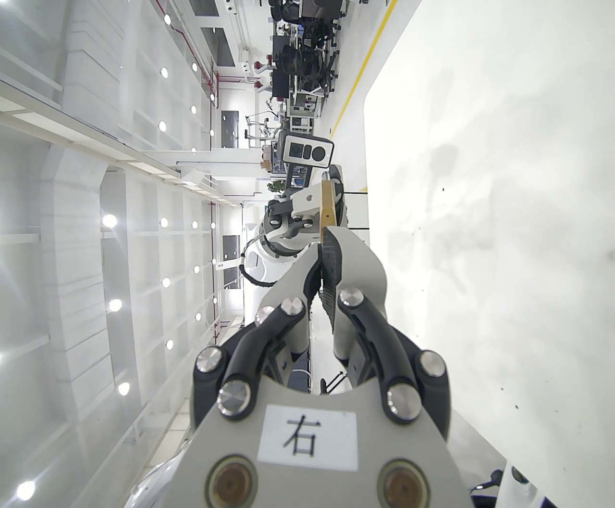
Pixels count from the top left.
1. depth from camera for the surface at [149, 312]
4.12 m
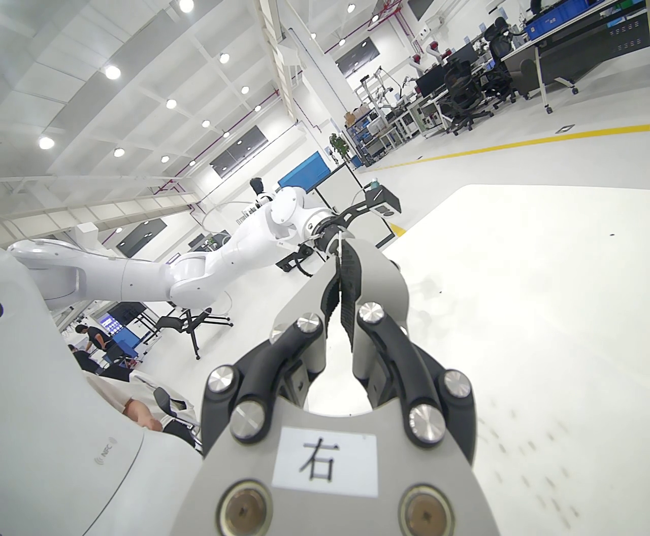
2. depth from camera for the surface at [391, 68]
5.95 m
